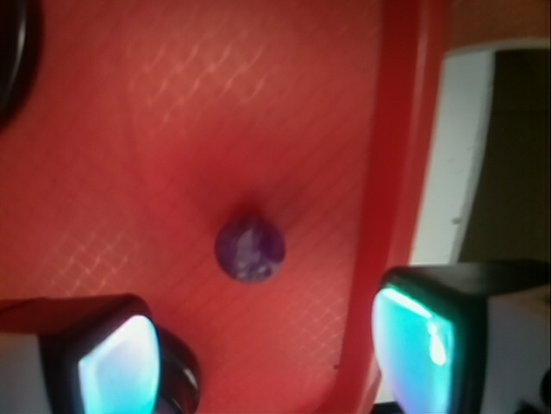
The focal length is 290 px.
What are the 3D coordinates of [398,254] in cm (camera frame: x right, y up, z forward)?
(6.0, -1.9, 12.3)

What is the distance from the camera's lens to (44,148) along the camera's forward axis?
11.0 cm

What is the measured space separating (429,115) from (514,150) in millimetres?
67

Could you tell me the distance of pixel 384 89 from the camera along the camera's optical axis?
0.11m

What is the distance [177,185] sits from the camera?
0.394ft

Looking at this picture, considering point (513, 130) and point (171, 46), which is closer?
point (171, 46)

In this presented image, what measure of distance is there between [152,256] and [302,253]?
0.227ft

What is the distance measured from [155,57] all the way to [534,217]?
197mm

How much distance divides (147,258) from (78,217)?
0.113 ft

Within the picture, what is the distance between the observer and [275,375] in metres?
0.16

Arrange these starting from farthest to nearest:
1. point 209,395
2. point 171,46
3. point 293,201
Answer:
point 209,395
point 293,201
point 171,46

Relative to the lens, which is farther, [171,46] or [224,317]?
[224,317]

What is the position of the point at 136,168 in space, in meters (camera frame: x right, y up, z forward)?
(-0.052, 0.018, 0.116)

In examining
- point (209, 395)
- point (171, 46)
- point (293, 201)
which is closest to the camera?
point (171, 46)

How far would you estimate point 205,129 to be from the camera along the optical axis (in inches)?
4.50

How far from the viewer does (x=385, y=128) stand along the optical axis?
0.12 metres

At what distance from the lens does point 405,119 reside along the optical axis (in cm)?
10.8

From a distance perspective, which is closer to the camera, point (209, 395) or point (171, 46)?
point (171, 46)

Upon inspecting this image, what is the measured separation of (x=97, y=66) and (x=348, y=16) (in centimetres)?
9.8

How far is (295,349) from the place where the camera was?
151 millimetres

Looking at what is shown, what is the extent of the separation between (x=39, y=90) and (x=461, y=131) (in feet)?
0.59

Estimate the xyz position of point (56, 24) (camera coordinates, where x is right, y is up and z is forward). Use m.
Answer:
(-0.078, 0.071, 0.097)

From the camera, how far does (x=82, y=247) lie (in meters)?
0.12
